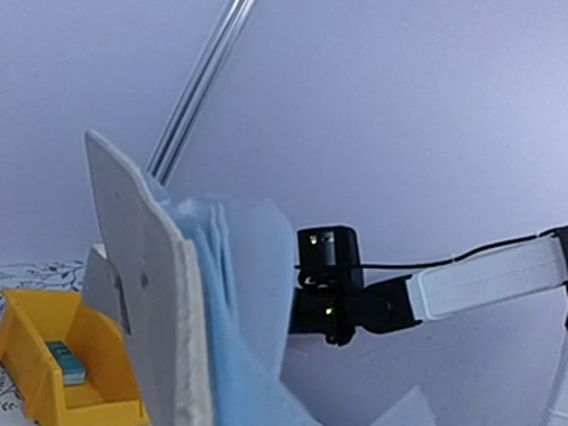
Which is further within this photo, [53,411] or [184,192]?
[184,192]

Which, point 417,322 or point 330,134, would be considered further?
point 330,134

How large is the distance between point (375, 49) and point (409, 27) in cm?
6.6

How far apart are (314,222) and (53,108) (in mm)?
431

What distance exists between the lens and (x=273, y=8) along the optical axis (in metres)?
0.88

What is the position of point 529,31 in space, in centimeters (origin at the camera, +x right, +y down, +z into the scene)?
(38.1, -28.0, 73.3)

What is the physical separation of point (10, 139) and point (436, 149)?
0.60 m

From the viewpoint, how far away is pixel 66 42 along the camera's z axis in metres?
0.63

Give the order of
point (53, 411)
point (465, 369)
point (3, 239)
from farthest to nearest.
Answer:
point (465, 369)
point (3, 239)
point (53, 411)

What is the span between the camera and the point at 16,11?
1.767 feet

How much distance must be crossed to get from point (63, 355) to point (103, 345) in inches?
2.04

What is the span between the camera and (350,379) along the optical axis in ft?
2.66

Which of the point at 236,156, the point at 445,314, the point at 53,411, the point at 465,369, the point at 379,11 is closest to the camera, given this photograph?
the point at 53,411

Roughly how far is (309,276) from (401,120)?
32.1cm

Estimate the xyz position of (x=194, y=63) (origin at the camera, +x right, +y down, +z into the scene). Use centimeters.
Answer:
(-15.1, -26.3, 89.4)

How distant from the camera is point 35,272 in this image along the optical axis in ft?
2.44

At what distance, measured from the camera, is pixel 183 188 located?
3.062 ft

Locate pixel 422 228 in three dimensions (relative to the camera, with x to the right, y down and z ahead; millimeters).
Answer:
(208, 21, 785)

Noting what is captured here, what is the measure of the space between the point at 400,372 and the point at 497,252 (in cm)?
32.1

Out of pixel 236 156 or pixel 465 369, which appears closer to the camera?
pixel 465 369

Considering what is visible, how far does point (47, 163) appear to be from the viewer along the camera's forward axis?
703mm

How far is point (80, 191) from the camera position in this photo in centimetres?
79.4

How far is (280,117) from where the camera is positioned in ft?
2.86
